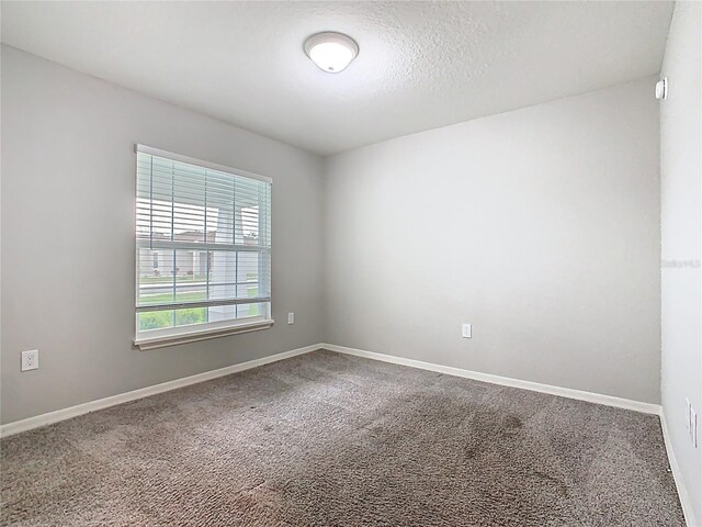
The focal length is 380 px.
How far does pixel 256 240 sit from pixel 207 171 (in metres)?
0.79

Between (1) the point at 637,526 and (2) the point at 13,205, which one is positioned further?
(2) the point at 13,205

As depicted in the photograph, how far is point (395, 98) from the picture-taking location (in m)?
2.93

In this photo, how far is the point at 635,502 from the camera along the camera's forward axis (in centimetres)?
158

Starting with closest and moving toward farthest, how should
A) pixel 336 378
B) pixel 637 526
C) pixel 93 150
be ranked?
pixel 637 526 < pixel 93 150 < pixel 336 378

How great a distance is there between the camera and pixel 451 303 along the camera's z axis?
3502mm

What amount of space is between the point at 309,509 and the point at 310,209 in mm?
3244

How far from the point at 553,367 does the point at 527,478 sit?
4.70 feet

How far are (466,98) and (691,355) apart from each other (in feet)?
7.37

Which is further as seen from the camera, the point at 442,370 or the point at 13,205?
the point at 442,370

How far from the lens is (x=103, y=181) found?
2.64 m

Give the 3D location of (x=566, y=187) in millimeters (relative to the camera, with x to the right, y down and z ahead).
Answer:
(1650, -584, 2879)

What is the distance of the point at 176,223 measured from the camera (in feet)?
10.1

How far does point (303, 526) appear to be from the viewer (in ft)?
4.68

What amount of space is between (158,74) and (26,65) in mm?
722

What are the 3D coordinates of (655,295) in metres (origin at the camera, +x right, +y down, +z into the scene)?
(2.05, 0.22, 2.54)

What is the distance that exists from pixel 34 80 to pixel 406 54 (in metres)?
2.31

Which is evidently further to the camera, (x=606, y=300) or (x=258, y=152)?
(x=258, y=152)

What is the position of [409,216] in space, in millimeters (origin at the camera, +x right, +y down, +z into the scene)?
(588, -467, 3768)

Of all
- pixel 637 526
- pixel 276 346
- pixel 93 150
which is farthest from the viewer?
pixel 276 346

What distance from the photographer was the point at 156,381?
2928mm

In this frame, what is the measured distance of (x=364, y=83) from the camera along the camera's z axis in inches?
106

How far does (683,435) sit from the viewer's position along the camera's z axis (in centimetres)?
160
